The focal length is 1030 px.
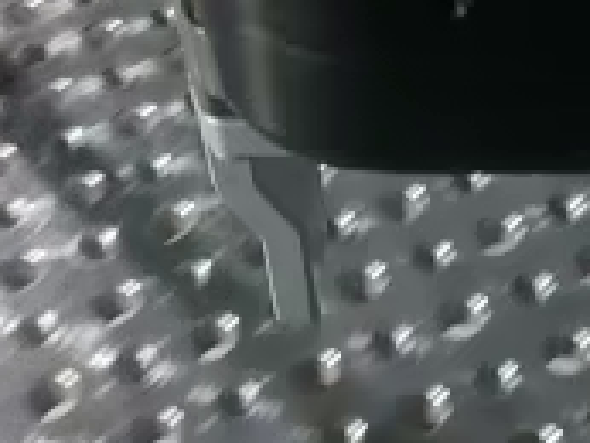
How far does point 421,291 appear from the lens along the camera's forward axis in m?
0.188

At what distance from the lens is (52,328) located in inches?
7.58

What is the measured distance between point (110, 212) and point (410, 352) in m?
0.067

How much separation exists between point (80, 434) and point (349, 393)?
4.5 centimetres

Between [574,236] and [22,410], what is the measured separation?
0.104 m

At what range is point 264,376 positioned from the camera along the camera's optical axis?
181mm

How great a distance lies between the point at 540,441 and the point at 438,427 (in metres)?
0.017

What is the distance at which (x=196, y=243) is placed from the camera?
0.658 feet

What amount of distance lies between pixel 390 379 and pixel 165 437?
3.9cm

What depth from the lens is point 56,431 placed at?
0.180 meters

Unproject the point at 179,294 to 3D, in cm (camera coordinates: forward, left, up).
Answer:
(19.4, 2.1, -1.4)

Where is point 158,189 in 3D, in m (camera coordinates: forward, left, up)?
(0.210, 0.027, 0.006)

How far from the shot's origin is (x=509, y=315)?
0.600 ft

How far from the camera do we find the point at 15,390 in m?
0.185

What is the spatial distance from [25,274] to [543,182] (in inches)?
3.94

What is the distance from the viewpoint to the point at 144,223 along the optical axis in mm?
205

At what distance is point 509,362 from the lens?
0.177 m

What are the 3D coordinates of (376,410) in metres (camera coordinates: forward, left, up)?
(0.175, -0.014, -0.032)
